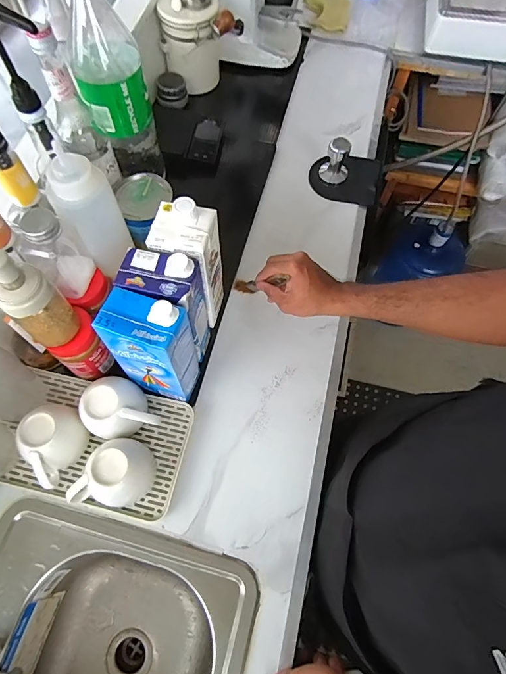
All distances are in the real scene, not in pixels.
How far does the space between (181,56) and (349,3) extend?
54.7 cm

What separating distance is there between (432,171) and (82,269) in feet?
3.883

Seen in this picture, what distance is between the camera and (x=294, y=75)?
3.215 ft

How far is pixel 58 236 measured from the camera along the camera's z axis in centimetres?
45.4

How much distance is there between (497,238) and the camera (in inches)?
53.68

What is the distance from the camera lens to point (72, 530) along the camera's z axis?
49.6 cm

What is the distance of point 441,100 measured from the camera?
127.4 centimetres

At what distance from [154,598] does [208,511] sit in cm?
19.9

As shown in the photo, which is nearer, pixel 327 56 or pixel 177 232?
pixel 177 232

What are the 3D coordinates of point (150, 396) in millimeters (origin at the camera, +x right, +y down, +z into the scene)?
(-161, 97, 574)

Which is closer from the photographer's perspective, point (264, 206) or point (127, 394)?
point (127, 394)

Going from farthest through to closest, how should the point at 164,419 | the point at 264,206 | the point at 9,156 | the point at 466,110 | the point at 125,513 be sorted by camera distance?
1. the point at 466,110
2. the point at 264,206
3. the point at 164,419
4. the point at 125,513
5. the point at 9,156

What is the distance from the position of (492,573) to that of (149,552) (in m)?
0.415

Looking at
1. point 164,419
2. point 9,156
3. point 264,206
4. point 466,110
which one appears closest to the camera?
point 9,156

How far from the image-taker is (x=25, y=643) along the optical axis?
484mm

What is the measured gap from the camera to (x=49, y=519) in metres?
0.500

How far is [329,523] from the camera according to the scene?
1.529 ft

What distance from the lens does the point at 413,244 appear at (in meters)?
1.280

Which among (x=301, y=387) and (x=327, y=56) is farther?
(x=327, y=56)

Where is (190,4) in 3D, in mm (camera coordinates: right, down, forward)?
(-124, -634, 775)

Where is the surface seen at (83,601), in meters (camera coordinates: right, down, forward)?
(-0.268, 0.420, 0.552)

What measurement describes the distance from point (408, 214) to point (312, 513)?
46.81 inches

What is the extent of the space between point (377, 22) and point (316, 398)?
40.61 inches
